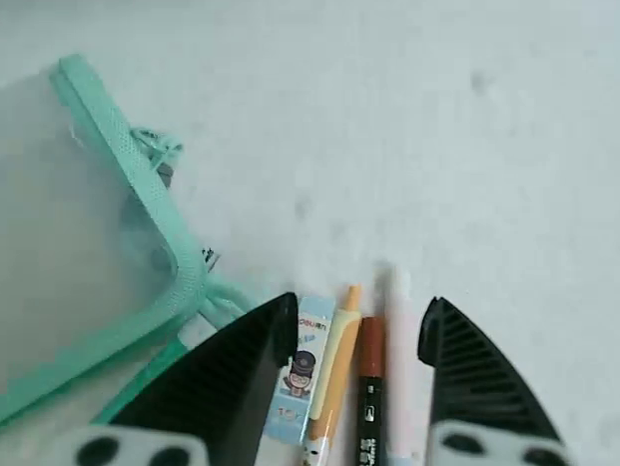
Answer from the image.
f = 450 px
Tell me the distance from the viewpoint to the white stick at pixel (399,335). Give it in centimeters.

21.1 centimetres.

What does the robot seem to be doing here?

Picking up or sorting stationery

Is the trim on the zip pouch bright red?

No, the trim on the pouch is mint green.

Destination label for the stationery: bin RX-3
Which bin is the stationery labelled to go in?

The stationery is labelled to go in bin RX-3.

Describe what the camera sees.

A see-through pouch with mint green edging lies on a pale surface at the left. Several stationery items, including pens and a light blue item with a cartoon figure, lie side by side near the bottom. Two black gripper fingers reach in on either side of some of them.

